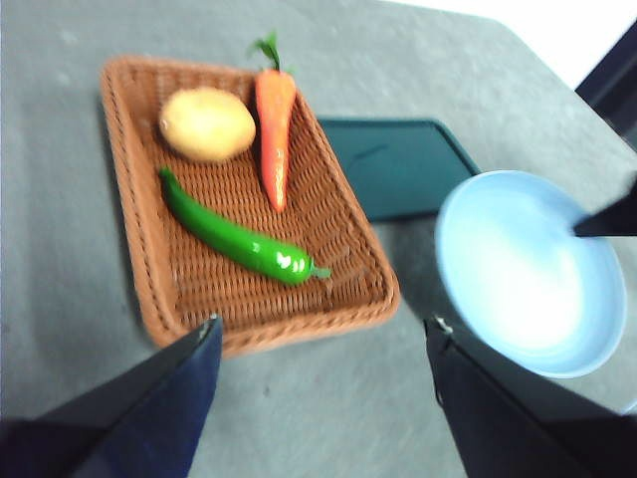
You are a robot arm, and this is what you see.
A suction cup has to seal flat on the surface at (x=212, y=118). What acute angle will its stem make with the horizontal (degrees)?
60
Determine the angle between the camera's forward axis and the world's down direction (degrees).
43
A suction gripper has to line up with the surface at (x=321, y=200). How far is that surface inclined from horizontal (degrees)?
65
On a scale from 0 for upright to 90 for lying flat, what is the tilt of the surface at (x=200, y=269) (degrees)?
88
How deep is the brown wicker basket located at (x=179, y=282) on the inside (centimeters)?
5
